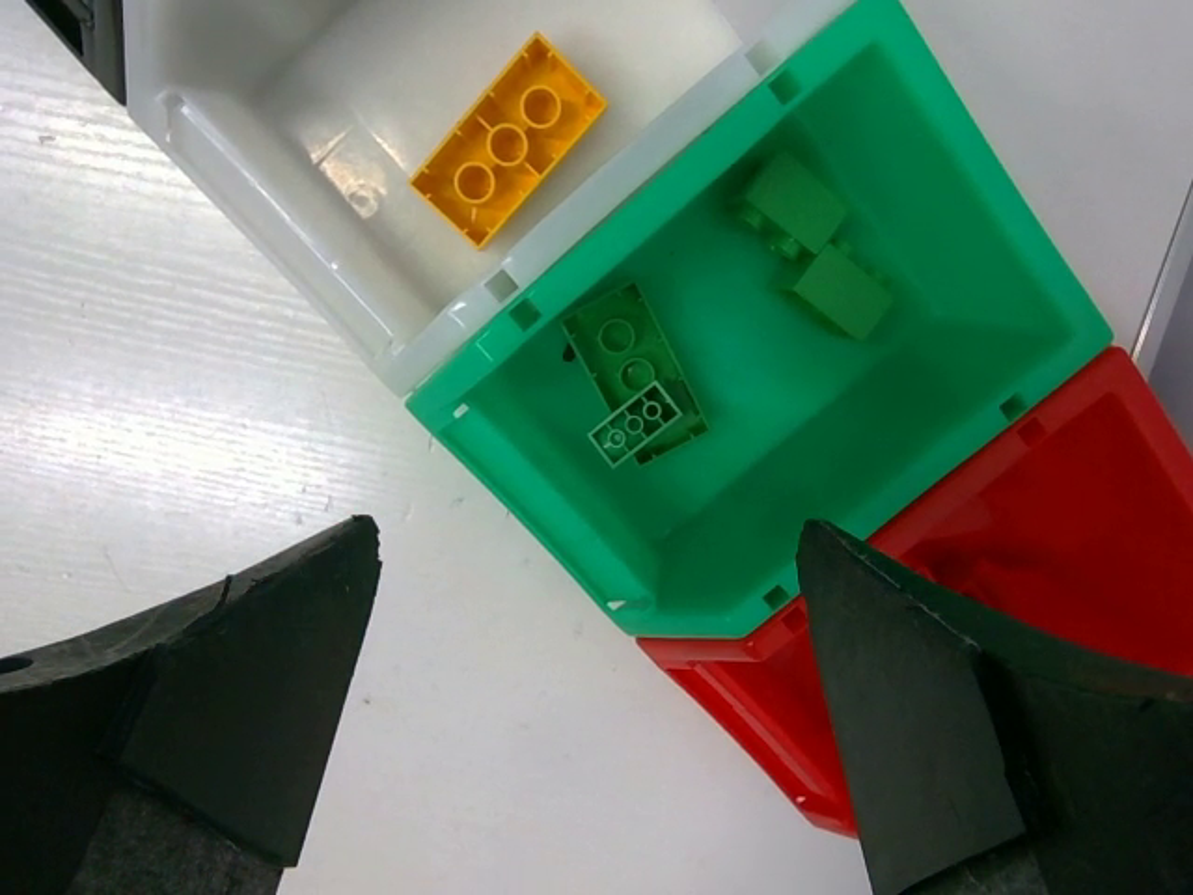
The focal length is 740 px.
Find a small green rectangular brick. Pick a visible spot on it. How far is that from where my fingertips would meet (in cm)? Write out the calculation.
Where the fingertips would meet: pixel (585, 534), depth: about 14.9 cm
Small green rectangular brick: pixel (843, 293), depth: about 24.6 cm
Forward = object depth - fingertip depth = 24.6 - 14.9 = 9.7 cm
Right of the fingertips: about 8.3 cm
Down from the fingertips: about -6.9 cm
Total distance = sqrt(forward^2 + right^2 + down^2) = sqrt(9.7^2 + 8.3^2 + (-6.9)^2) = 14.5 cm
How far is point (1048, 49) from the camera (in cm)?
26.1
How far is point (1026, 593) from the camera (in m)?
0.294
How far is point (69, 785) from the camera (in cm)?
6.6
